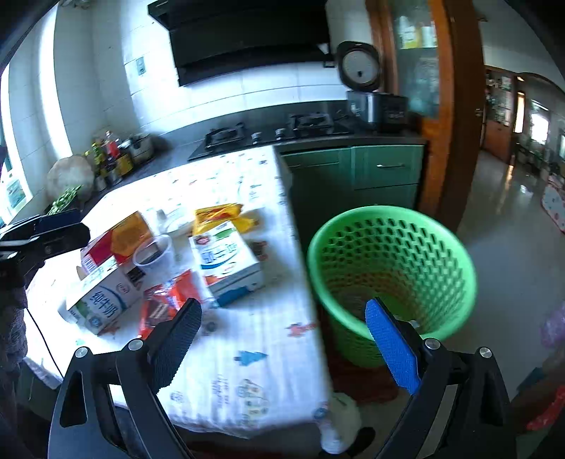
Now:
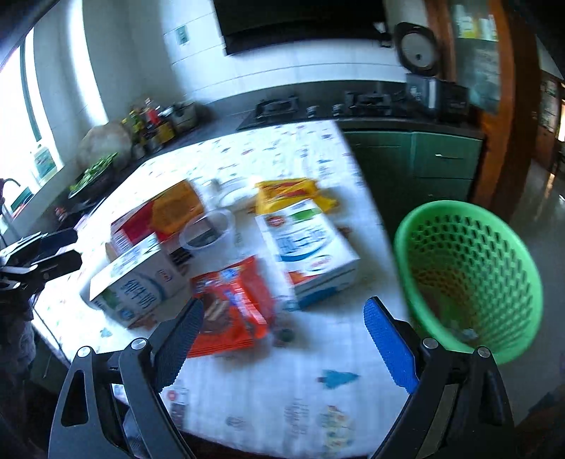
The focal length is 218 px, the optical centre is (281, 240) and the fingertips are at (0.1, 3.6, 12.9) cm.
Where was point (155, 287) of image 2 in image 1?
[116, 298]
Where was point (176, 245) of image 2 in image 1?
[131, 265]
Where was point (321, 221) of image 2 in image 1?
[235, 237]
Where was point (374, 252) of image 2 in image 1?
[284, 258]
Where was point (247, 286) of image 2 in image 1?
[183, 292]
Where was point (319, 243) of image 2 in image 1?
[231, 253]
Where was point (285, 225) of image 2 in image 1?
[209, 243]
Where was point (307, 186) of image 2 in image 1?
[231, 210]
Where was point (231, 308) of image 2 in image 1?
[170, 308]
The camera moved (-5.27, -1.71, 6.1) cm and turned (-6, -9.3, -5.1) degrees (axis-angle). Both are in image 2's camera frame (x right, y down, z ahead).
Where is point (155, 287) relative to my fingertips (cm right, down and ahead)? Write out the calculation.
In image 1: (116, 298)
Lens distortion: too large to triangulate
Depth ≈ 21.2 cm
Right of the camera ≈ -14.2 cm
Down from the camera ≈ 5.3 cm
Offset = (right, down, depth) − fingertips = (-14.2, 5.3, 21.2) − (0.1, 3.6, 12.9) = (-14.3, 1.7, 8.3) cm
Would the fingertips close on that exact spot? no
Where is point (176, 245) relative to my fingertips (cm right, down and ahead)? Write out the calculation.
In image 1: (131, 265)
Lens distortion: too large to triangulate
Depth ≈ 26.8 cm
Right of the camera ≈ -14.1 cm
Down from the camera ≈ 0.7 cm
Offset = (right, down, depth) − fingertips = (-14.1, 0.7, 26.8) − (0.1, 3.6, 12.9) = (-14.2, -2.9, 13.9) cm
Would the fingertips close on that exact spot? no
